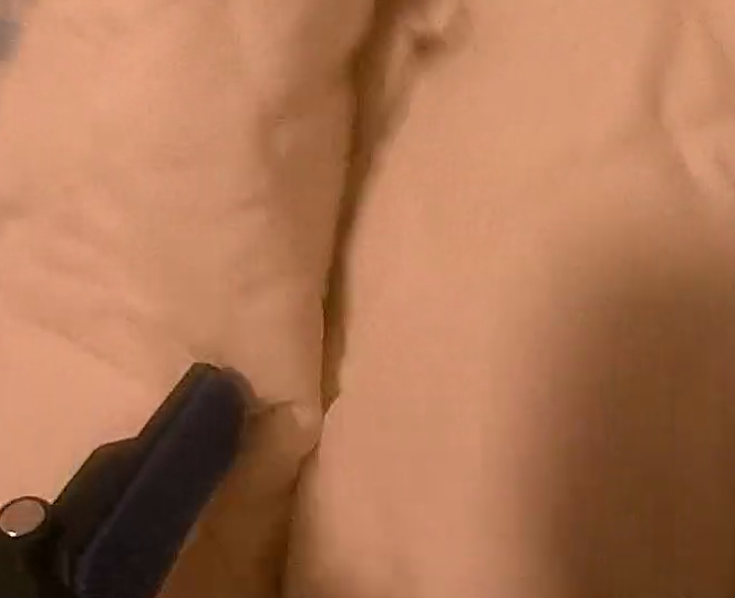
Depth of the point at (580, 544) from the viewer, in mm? The point at (580, 544) sits about 102mm away.
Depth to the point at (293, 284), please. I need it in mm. The camera is 128mm from the point at (293, 284).
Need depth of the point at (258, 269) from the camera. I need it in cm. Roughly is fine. 13cm from the camera.
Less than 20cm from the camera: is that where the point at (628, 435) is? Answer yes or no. Yes
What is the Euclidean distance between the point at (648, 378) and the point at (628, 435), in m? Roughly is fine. Looks like 0.01m.
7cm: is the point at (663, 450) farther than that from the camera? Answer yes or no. Yes
